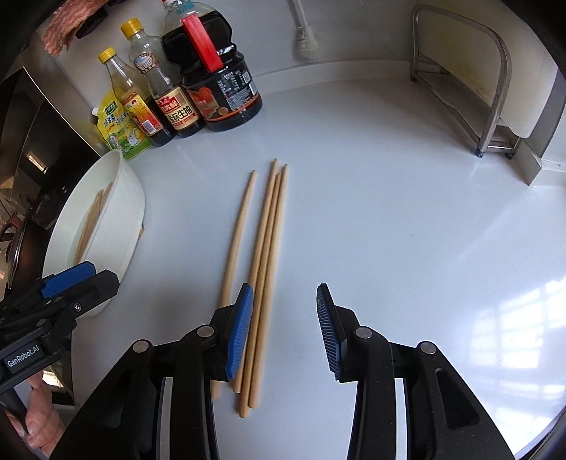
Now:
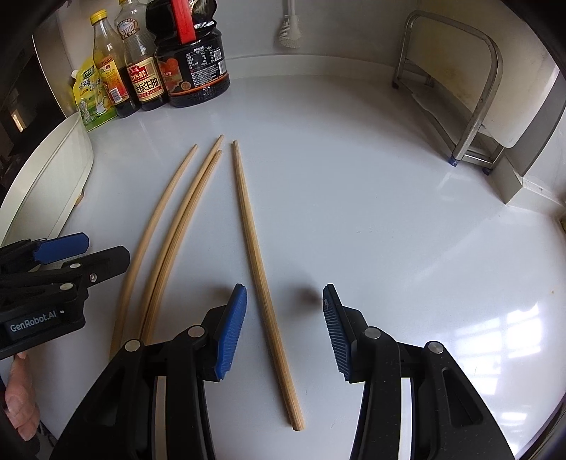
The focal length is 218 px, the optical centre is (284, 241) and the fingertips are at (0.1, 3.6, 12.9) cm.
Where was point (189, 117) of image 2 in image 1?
[231, 140]
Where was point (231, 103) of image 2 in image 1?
[269, 122]
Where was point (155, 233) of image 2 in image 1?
[239, 255]
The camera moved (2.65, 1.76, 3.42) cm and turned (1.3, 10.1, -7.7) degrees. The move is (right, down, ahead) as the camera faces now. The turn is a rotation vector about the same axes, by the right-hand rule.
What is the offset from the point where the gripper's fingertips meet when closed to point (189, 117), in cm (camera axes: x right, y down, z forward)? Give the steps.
In image 1: (231, 140)
Lens distortion: too large to triangulate
Depth ≈ 23.9 cm
Right of the camera ≈ -12.8 cm
Down from the camera ≈ -16.7 cm
From the fingertips = (right, down, depth) - fingertips = (-12.8, -16.7, 23.9) - (0.1, 3.6, 12.9) = (-12.9, -20.3, 11.0) cm
Would the fingertips close on that exact spot? no
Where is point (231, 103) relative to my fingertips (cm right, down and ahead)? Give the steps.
In image 1: (269, 122)
Lens distortion: too large to triangulate
Depth ≈ 24.6 cm
Right of the camera ≈ -7.1 cm
Down from the camera ≈ -18.6 cm
From the fingertips = (right, down, depth) - fingertips = (-7.1, -18.6, 24.6) - (0.1, 3.6, 12.9) = (-7.2, -22.2, 11.7) cm
Would the fingertips close on that exact spot? no
